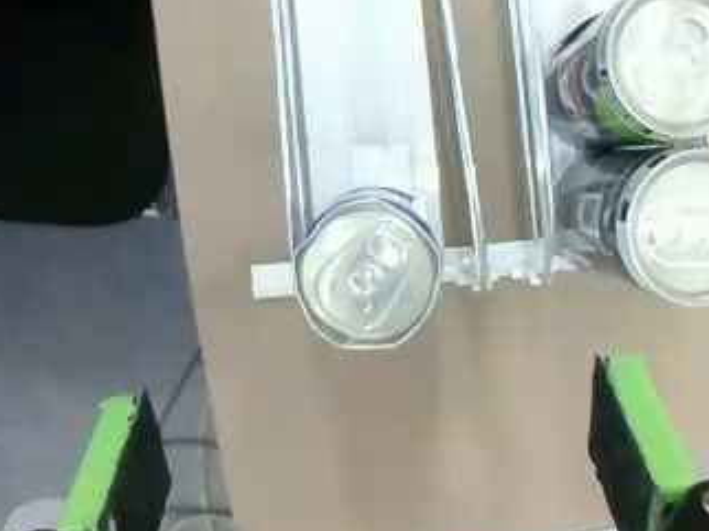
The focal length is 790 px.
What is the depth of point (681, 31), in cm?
25.9
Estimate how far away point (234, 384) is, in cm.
41.6
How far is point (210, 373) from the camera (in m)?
0.416
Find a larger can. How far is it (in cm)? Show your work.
Pixel: (371, 254)
Opposite edges: (296, 267), (441, 267)
Span in pixels = 441 - 296 = 145 px
True span ~ 4.9 cm
Depth = focal length * true span / span in pixels = 790 * 4.9 / 145 = 26.7 cm
